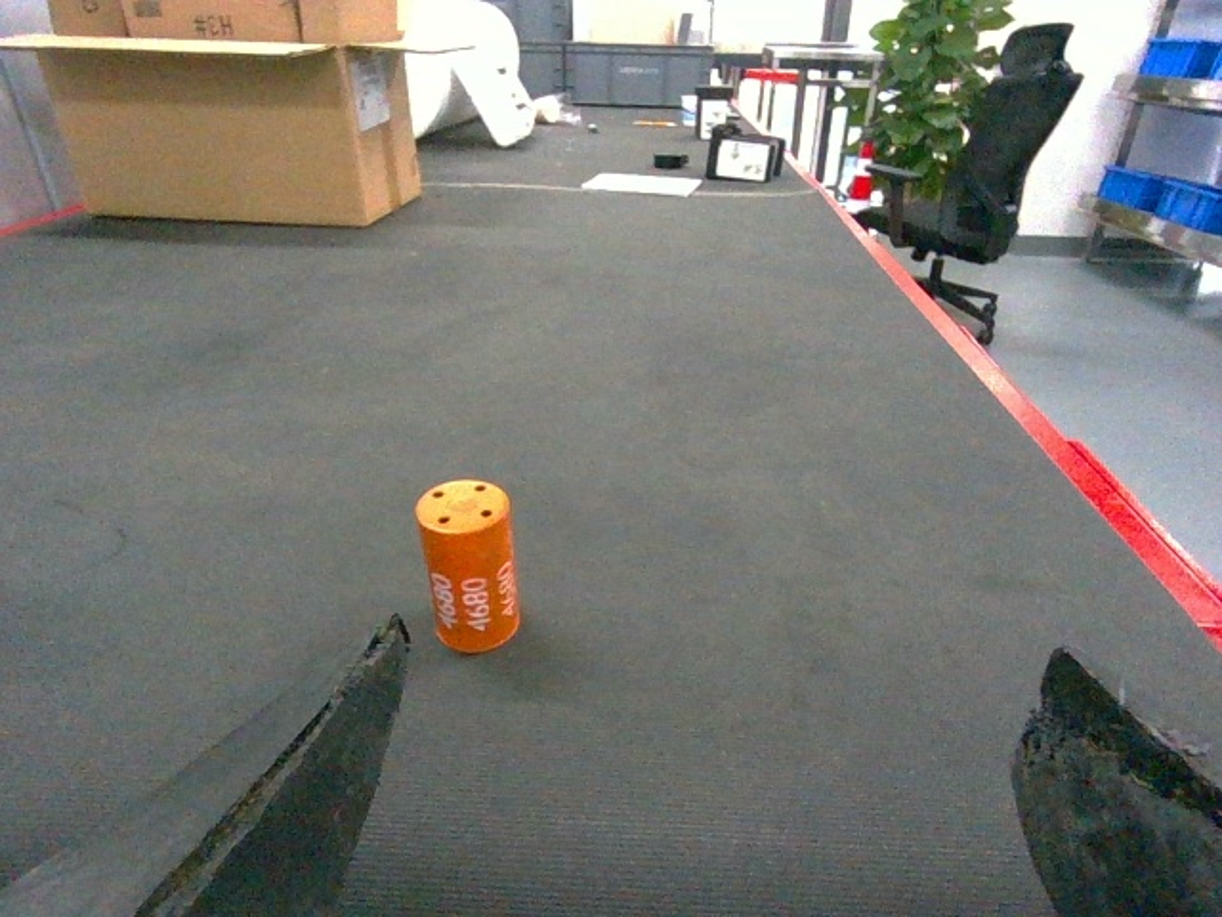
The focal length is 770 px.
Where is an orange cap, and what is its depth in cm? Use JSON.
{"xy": [464, 524], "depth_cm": 36.6}
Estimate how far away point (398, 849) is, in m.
0.317
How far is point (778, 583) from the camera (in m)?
0.458
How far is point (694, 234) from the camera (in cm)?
118.7
